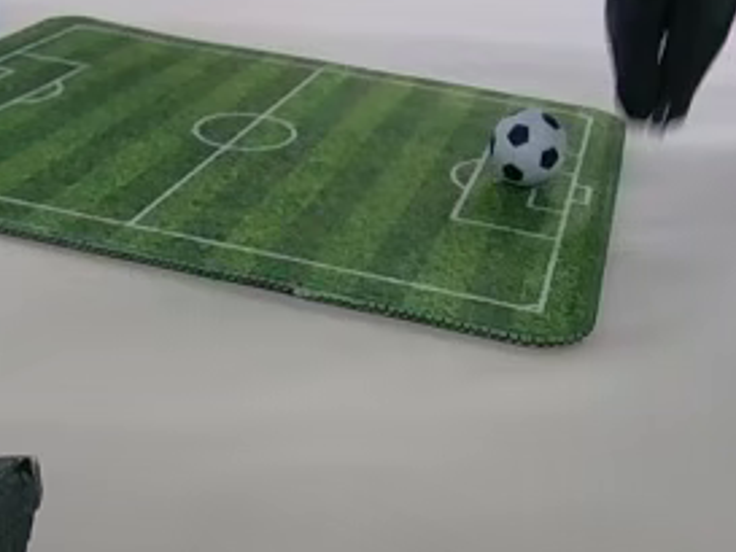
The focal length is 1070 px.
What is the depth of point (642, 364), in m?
0.232
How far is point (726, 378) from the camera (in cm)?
23.1
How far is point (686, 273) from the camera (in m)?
0.273
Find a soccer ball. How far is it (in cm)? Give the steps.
Location: (529, 141)
Edge pixels: (527, 111), (527, 187)
Apparent size = 187 − 111 = 76 px
Physical size ≈ 2.1 cm
Depth = focal length × physical size ÷ apparent size = 1070 × 2.1 ÷ 76 = 29.6 cm
